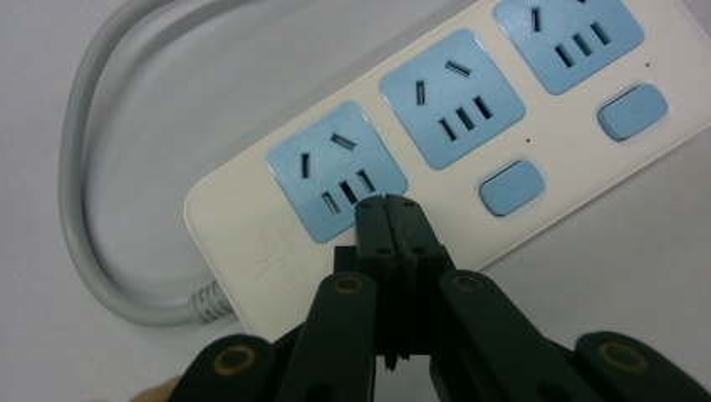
The end socket seen at (336, 168) has a depth from the camera of 113 millimetres.
Looking through the camera, point (394, 74) is about 114 millimetres away.
Point (15, 151) is at a depth of 153 millimetres.
In terms of distance to the camera, between point (222, 96) and point (529, 206) the larger belongs to point (222, 96).
Along the camera's viewing axis, point (455, 332) is 64 millimetres out.
In this image, the depth of point (347, 265) is roughly 86 millimetres.
